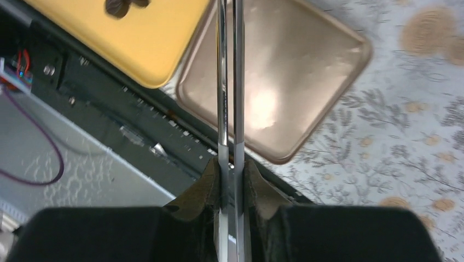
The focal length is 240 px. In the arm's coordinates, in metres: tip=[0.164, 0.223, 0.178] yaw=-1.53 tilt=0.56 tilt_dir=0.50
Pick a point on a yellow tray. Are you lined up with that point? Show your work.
Yellow tray: pixel (140, 41)
Spot straight below the gripper: (270, 99)
Offset right in the image ≈ -0.178 m
Offset up in the image ≈ 0.071 m
Image right, in the arm's axes = (cos(yaw), sin(yaw)) = (cos(-1.53), sin(-1.53)) = (0.041, -0.999)
Image up, in the arm's axes = (-sin(yaw), cos(yaw)) = (0.999, 0.041)
Move = offset right × image right + offset up × image up = -0.178 × (0.041, -0.999) + 0.071 × (0.999, 0.041) = (0.064, 0.181) m
New position = tip + move = (0.164, 0.223) + (0.064, 0.181) = (0.228, 0.404) m
Distance to move = √(0.064² + 0.181²) = 0.192 m
Lined up (within 0.02 m)? 0.192 ≥ 0.02, so no
